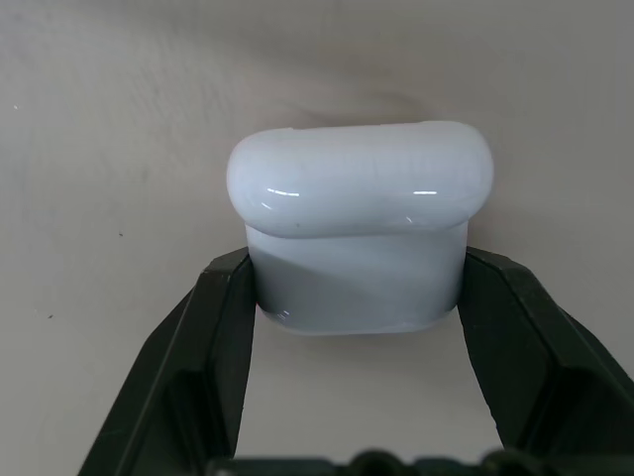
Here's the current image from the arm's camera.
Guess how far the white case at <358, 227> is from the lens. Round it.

Estimated at 3 in.

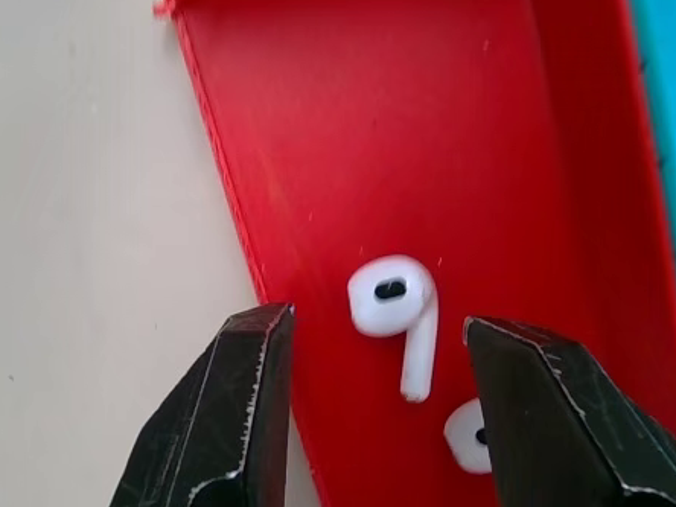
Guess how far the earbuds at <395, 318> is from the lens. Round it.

Estimated at 5 in.

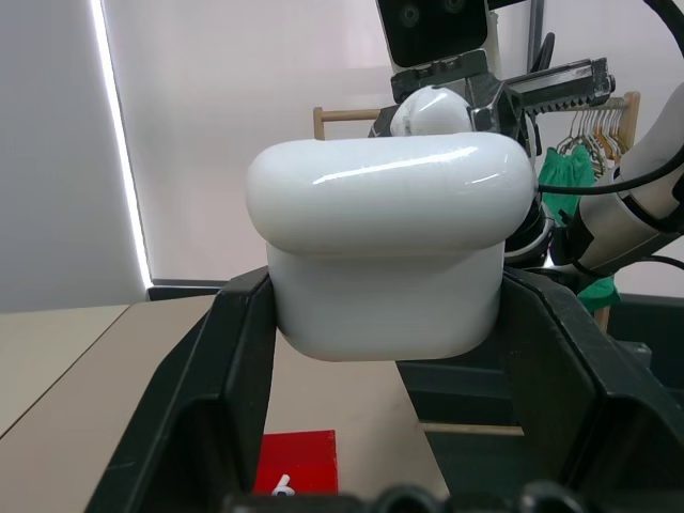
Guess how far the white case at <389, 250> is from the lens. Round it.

Estimated at 3 in.

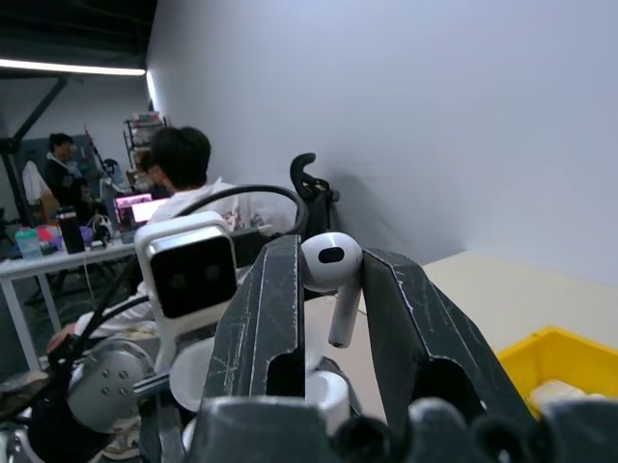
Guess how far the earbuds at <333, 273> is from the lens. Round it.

Estimated at 4 in.

